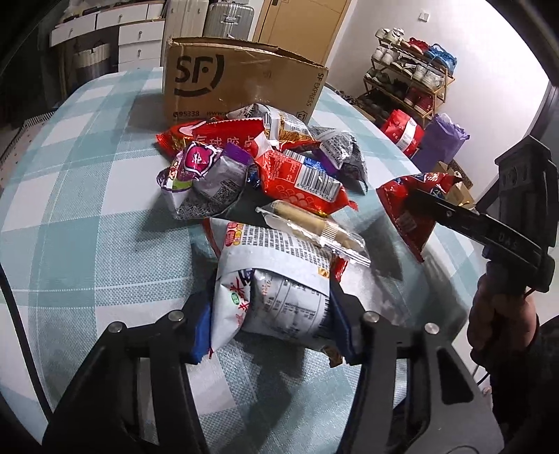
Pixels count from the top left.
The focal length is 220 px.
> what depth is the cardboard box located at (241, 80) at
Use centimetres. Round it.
Roughly 20 centimetres.
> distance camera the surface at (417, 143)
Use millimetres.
898 millimetres.
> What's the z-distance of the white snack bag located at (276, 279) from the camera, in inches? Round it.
Roughly 4 inches from the viewpoint.
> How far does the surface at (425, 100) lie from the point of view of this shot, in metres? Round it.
The camera is 1.05 metres from the surface at (425, 100).
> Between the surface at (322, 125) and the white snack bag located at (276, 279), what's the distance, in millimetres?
It's about 323 millimetres.
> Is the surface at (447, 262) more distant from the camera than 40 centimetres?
No
